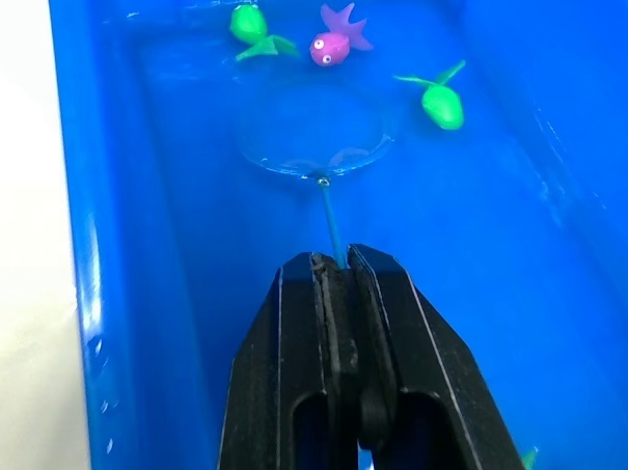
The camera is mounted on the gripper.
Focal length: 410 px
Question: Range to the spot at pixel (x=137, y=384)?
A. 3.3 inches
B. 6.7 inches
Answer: A. 3.3 inches

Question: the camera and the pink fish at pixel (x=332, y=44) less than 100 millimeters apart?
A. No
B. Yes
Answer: A. No

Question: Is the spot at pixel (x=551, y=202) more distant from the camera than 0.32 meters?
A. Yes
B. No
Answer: B. No

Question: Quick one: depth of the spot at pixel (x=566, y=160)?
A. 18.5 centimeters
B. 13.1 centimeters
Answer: A. 18.5 centimeters

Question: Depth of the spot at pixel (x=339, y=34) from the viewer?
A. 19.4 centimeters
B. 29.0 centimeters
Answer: A. 19.4 centimeters

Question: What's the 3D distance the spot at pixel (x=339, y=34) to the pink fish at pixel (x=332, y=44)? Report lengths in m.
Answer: 0.011 meters

